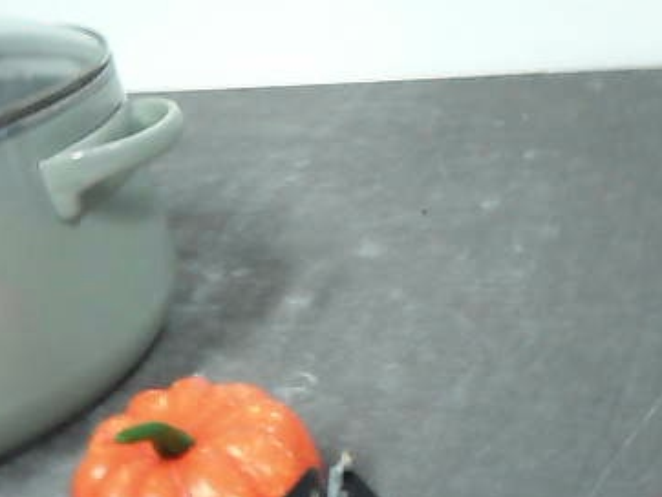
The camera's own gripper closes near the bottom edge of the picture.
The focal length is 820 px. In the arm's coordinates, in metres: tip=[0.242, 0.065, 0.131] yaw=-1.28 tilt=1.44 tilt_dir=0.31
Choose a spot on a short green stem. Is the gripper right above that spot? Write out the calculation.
Short green stem: pixel (156, 437)
Where the gripper would land: below the image
Offset right in the image ≈ -0.061 m
Offset up in the image ≈ 0.105 m
Image right, in the arm's axes = (cos(yaw), sin(yaw)) = (cos(-1.28), sin(-1.28)) = (0.287, -0.958)
Image up, in the arm's axes = (-sin(yaw), cos(yaw)) = (0.958, 0.287)
Move = offset right * image right + offset up * image up = -0.061 * (0.287, -0.958) + 0.105 * (0.958, 0.287) = (0.083, 0.089) m
Target = tip + move = (0.242, 0.065) + (0.083, 0.089) = (0.325, 0.154) m
Distance to move = sqrt(0.083^2 + 0.089^2) = 0.122 m
Lined up (within 0.02 m)? 0.122 >= 0.02, so no
